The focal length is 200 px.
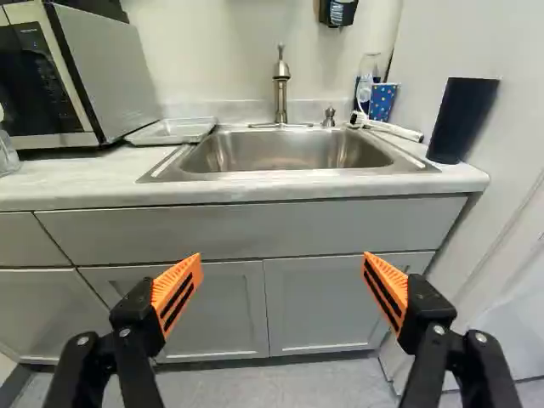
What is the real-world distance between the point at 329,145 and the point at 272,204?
0.516 meters

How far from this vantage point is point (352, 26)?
28.80 inches

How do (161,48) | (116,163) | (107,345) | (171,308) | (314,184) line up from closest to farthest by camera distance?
1. (107,345)
2. (171,308)
3. (314,184)
4. (116,163)
5. (161,48)

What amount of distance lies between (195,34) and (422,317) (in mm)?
1009

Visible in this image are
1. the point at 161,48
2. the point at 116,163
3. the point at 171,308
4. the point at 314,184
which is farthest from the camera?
the point at 161,48

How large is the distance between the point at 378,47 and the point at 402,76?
192 mm

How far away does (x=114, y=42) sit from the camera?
55.6 cm

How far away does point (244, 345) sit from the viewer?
2.539 ft

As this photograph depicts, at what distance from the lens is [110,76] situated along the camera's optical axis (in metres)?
0.543

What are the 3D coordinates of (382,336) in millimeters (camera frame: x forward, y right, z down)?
(784, 399, 483)

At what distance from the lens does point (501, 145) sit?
1.261 ft

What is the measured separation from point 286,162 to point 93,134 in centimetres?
59.6

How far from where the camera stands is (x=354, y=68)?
0.811 metres

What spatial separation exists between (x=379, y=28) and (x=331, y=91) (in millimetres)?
257

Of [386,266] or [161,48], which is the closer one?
[386,266]

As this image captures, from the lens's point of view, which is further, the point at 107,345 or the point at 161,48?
the point at 161,48

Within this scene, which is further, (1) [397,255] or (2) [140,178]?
(1) [397,255]

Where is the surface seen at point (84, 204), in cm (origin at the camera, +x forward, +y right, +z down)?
(38.7, -38.0, -1.5)

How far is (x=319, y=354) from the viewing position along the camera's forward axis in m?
0.881

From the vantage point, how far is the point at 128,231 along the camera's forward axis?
1.403 ft

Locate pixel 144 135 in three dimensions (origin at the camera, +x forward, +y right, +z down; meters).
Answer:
(0.621, -0.418, -0.236)

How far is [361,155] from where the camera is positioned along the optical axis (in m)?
0.684

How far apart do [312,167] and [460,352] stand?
79.0 cm
